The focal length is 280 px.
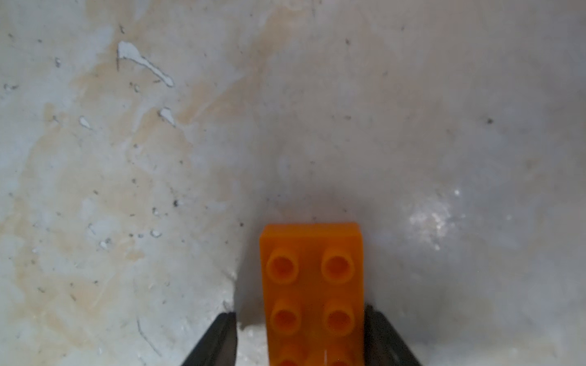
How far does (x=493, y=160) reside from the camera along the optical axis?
0.08 m

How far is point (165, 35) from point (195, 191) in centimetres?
4.7

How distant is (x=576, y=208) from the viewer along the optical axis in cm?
8.3

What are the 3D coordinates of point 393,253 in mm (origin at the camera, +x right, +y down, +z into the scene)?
(33, 21, 91)

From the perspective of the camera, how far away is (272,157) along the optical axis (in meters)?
0.09

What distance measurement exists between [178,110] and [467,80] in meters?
0.09

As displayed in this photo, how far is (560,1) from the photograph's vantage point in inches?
2.83

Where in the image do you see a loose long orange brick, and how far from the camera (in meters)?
[314, 314], 0.084 meters

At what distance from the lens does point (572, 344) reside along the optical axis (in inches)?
3.66

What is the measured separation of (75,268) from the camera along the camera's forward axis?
10.5cm

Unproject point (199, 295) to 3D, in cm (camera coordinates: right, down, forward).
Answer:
(-3.4, 3.8, 10.2)

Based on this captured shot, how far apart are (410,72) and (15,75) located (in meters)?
0.13

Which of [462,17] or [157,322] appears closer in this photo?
[462,17]

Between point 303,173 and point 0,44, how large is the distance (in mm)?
108

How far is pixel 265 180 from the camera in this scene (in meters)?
0.09

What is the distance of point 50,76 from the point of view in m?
0.09

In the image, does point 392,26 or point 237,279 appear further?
point 237,279
